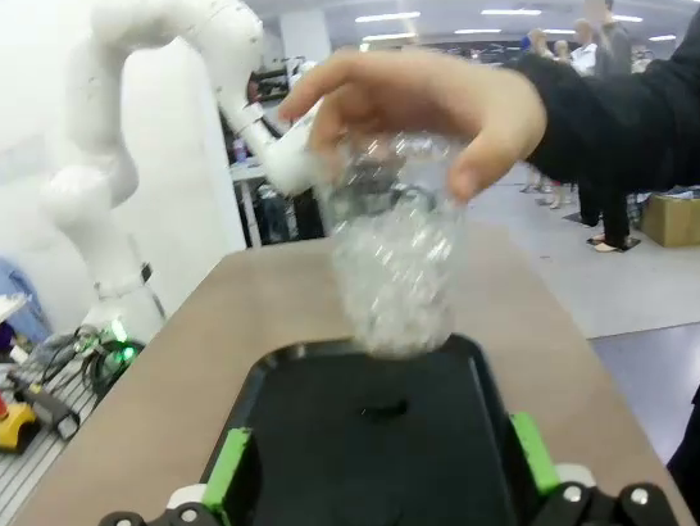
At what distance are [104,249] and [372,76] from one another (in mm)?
673

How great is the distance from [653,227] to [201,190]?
308.8 cm

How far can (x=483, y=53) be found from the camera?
18.436ft

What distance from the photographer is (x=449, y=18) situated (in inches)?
202.80

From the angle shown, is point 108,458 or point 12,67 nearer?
point 108,458

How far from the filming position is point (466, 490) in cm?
32.4

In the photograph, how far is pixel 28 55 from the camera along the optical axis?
62.77 inches

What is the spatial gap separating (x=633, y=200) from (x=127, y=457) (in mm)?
3728

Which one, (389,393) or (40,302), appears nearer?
(389,393)

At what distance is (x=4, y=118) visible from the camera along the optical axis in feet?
5.603

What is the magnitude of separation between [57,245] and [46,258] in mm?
117

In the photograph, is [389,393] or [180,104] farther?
[180,104]

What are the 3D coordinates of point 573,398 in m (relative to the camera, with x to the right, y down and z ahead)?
(0.222, 0.132, 0.404)

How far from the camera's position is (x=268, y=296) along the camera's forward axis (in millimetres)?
727

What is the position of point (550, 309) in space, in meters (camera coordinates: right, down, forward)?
(0.268, 0.060, 0.571)

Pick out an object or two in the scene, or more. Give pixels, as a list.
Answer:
- cup [399,264]

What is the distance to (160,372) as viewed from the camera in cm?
55.2

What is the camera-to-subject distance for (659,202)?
2784mm
